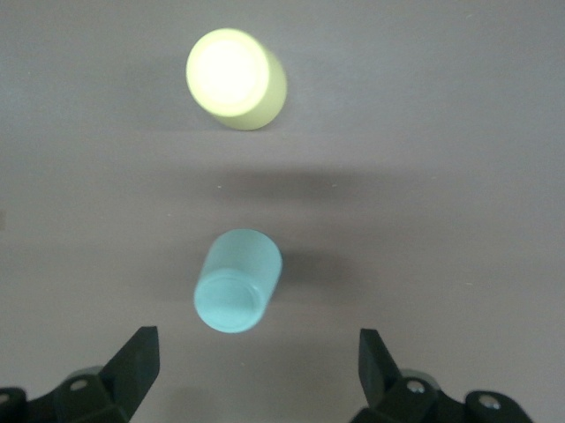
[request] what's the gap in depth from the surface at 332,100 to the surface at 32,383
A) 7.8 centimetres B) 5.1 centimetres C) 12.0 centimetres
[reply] A
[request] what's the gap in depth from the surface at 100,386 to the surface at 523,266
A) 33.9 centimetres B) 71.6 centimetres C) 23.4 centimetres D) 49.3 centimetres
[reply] C
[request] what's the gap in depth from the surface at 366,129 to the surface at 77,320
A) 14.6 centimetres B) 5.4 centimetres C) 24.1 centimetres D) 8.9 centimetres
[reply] B
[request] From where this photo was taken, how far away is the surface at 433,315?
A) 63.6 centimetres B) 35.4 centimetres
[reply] B
